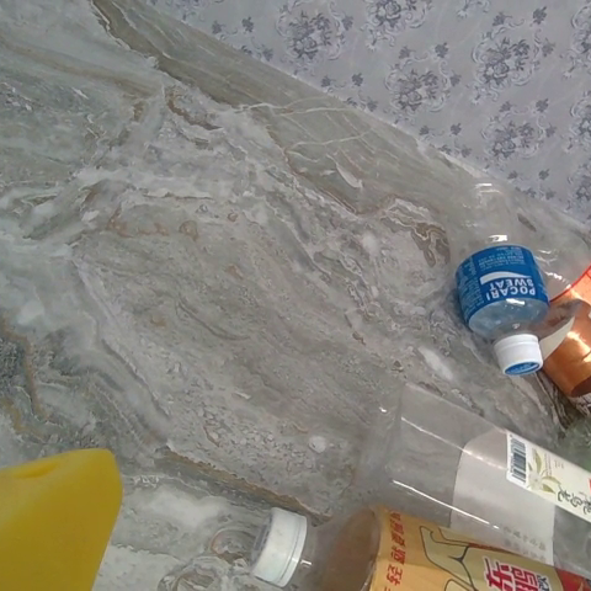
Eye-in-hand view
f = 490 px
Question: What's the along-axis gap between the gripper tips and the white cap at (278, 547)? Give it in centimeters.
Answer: To be level with the white cap at (278, 547), the gripper must still advance 7.3 cm.

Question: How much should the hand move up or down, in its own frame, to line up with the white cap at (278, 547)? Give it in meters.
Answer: The TCP, moving up or down in the gripper frame to center on the white cap at (278, 547), needs to go 0.118 m down.

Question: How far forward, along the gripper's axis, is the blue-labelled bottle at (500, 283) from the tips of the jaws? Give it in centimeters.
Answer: In the gripper's forward direction, the gap from the tips to the blue-labelled bottle at (500, 283) measures 25.2 cm.

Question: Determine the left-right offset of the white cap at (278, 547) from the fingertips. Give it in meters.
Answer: In the left-right direction, the white cap at (278, 547) is displaced from the claw by 0.034 m left.

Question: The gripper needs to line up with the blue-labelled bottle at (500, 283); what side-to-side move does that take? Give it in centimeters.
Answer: The off-center distance of the blue-labelled bottle at (500, 283) from the gripper centerline is 10.3 cm right.

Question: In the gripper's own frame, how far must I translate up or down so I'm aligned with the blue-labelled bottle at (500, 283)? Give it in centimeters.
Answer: For the arm to point straight at the blue-labelled bottle at (500, 283), its up/down shift in the gripper frame is 7.1 cm down.

